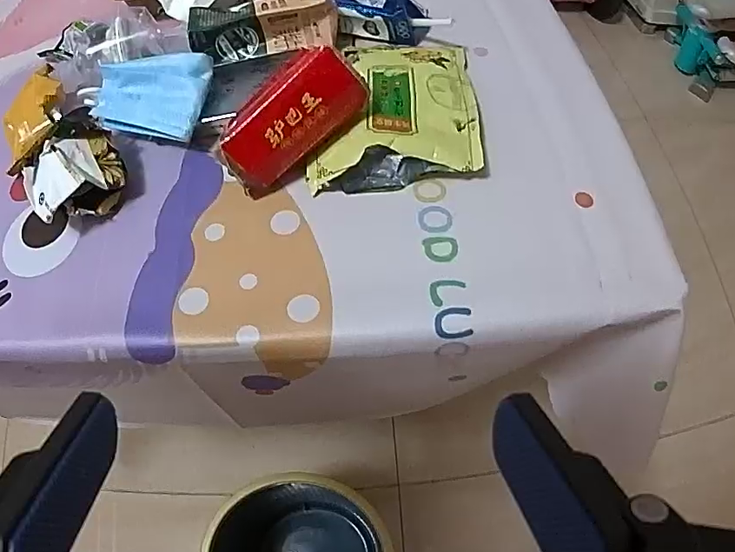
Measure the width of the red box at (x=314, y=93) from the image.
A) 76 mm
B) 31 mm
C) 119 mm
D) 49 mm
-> D) 49 mm
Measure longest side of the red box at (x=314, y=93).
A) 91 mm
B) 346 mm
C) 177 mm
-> A) 91 mm
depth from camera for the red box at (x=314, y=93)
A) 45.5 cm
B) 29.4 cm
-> B) 29.4 cm
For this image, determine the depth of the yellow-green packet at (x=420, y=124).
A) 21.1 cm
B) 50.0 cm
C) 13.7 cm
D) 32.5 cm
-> D) 32.5 cm
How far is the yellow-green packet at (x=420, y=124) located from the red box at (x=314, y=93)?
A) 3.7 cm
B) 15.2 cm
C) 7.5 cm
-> C) 7.5 cm
